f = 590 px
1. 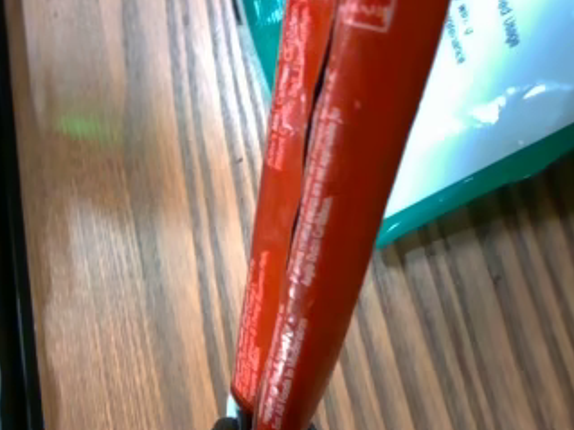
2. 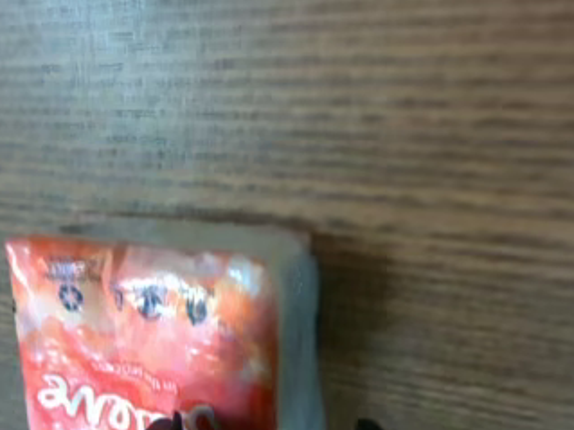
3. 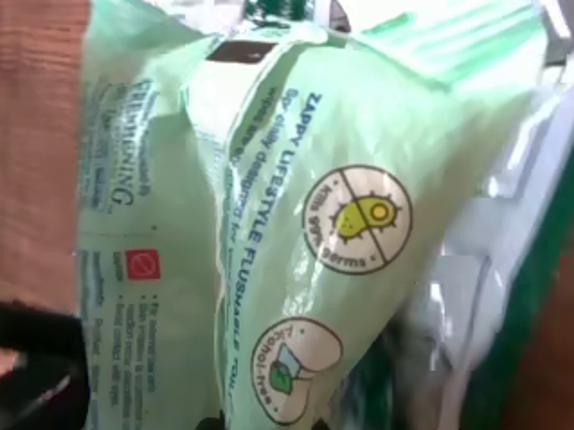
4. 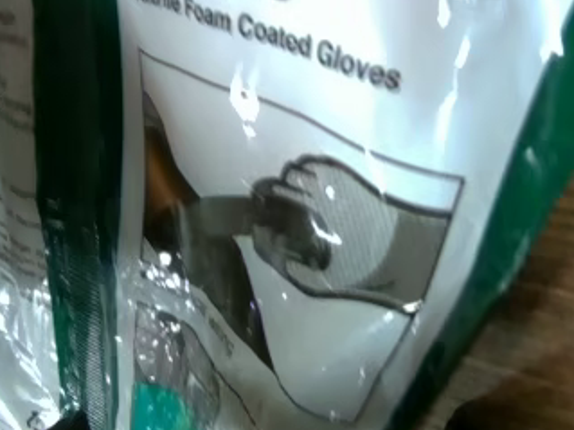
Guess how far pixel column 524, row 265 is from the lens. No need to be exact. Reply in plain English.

Relative to the camera, pixel column 524, row 265 sits at a depth of 80 millimetres.

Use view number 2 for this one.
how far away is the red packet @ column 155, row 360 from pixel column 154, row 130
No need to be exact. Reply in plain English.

The segment joining pixel column 154, row 130 and the red packet @ column 155, row 360 has a length of 47 millimetres.

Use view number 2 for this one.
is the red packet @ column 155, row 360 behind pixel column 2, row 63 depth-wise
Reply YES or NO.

NO.

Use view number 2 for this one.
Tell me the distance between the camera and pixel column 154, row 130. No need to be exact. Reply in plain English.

Seen from the camera, pixel column 154, row 130 lies at a depth of 117 millimetres.

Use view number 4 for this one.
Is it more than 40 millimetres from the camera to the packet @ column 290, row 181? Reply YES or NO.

YES.

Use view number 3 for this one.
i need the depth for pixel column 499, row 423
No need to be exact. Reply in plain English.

Along the camera's viewing axis, pixel column 499, row 423 is 105 millimetres out.

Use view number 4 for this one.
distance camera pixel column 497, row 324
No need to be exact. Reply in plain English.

The distance between the lens and pixel column 497, row 324 is 85 millimetres.

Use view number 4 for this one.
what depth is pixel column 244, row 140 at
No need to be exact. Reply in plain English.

Measured from the camera, pixel column 244, row 140 is 77 millimetres away.

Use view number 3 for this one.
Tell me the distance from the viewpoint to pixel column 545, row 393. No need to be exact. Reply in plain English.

The photo places pixel column 545, row 393 at a depth of 101 millimetres.

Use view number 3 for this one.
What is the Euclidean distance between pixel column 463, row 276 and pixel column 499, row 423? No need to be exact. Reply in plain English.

The straight-line distance between pixel column 463, row 276 and pixel column 499, row 423 is 34 millimetres.

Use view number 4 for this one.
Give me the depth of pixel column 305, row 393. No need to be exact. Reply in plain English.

Relative to the camera, pixel column 305, row 393 sits at a depth of 89 millimetres.

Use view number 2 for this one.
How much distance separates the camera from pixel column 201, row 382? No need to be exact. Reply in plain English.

In camera coordinates, pixel column 201, row 382 has a depth of 93 millimetres.

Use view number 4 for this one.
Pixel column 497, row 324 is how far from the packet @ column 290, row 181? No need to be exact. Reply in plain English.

A straight line from the packet @ column 290, row 181 to pixel column 497, row 324 would be 38 millimetres long.

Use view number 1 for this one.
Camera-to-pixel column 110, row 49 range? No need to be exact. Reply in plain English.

The camera is separated from pixel column 110, row 49 by 244 millimetres.

